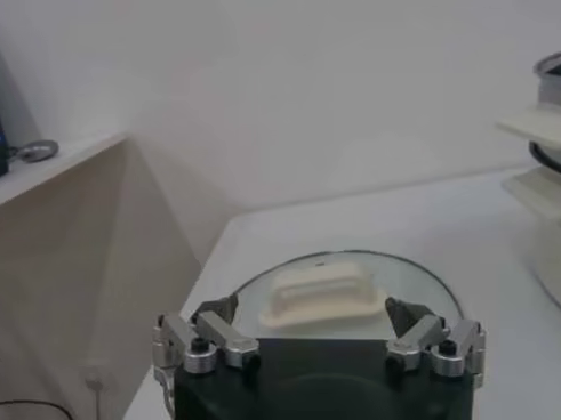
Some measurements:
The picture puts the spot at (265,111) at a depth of 677 millimetres.
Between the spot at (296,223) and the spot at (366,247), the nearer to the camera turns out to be the spot at (366,247).
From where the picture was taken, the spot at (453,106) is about 620 millimetres away.
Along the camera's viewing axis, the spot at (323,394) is 128 millimetres out.
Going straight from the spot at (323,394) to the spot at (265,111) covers 601 millimetres.
